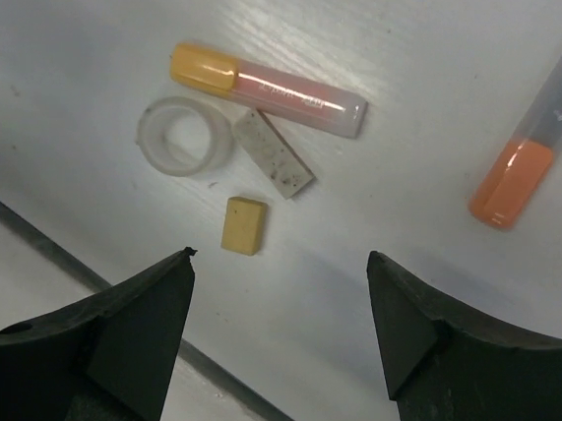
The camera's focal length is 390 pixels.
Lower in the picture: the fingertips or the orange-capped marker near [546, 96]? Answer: The fingertips
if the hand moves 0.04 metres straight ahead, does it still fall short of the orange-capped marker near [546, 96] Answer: Yes
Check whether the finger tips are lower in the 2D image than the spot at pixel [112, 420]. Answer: No
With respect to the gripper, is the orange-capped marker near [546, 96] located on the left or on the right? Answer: Right
